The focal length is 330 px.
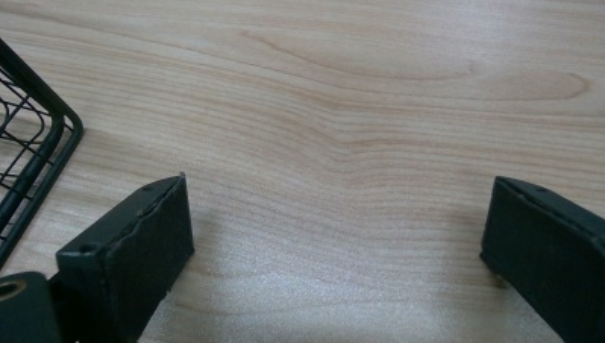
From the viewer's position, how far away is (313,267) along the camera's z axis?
0.094 meters

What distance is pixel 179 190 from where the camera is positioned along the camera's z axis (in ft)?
0.267

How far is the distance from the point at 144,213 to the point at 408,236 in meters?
0.072

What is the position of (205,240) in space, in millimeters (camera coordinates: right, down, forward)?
(-29, 21, 99)

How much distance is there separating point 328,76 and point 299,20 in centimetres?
3.5

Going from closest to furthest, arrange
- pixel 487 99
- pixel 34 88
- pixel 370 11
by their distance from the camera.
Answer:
pixel 34 88, pixel 487 99, pixel 370 11

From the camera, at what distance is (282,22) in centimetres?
14.4

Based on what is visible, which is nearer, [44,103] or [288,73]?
[44,103]

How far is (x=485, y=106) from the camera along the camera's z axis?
12.1 centimetres

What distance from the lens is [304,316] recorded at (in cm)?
8.8

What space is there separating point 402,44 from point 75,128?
12.8 centimetres

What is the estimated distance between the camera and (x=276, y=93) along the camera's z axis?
125 mm

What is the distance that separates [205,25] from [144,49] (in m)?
0.027

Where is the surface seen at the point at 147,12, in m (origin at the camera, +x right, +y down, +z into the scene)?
(-0.069, -0.071, 0.148)

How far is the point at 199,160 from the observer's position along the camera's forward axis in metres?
0.112

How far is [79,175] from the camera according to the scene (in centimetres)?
11.0

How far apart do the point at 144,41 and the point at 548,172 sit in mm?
162

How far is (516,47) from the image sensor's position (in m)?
0.135

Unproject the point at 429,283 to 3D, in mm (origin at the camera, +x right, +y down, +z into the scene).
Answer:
(36, 31, 92)

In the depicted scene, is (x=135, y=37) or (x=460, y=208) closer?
(x=460, y=208)

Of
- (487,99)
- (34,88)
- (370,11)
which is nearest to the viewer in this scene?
(34,88)

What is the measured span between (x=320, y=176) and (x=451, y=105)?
0.057 m
